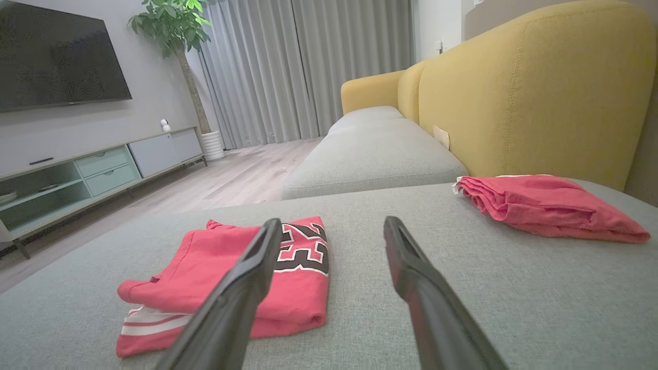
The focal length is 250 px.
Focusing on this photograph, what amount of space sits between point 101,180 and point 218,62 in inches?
103.00

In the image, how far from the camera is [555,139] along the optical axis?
0.524m

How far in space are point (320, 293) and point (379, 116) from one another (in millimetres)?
1785

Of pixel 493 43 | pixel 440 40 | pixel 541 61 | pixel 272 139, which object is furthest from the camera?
pixel 272 139

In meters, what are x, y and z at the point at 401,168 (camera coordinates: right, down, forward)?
(0.200, -0.101, 0.702)

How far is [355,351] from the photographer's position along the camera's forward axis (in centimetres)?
20.5

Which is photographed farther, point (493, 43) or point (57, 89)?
point (57, 89)

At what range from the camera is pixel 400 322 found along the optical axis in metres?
0.219

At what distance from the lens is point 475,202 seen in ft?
1.203

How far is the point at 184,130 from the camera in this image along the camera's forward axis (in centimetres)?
283.3

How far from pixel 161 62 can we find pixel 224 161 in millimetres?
1338

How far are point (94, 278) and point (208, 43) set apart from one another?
4.266m

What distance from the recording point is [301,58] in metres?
3.529

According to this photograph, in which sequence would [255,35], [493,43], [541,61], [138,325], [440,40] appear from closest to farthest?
[138,325], [541,61], [493,43], [440,40], [255,35]

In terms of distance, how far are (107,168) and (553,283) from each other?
2.631 meters

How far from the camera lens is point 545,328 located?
192 mm

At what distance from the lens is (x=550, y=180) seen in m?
0.336

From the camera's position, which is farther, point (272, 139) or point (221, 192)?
point (272, 139)

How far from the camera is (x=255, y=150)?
373.1 cm

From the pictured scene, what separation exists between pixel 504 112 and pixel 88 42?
10.223 ft

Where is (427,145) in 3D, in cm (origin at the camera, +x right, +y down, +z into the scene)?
(33.2, -20.1, 84.9)

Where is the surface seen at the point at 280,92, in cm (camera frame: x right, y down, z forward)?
(-72.0, -168.3, 374.9)

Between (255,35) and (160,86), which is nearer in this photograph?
(160,86)
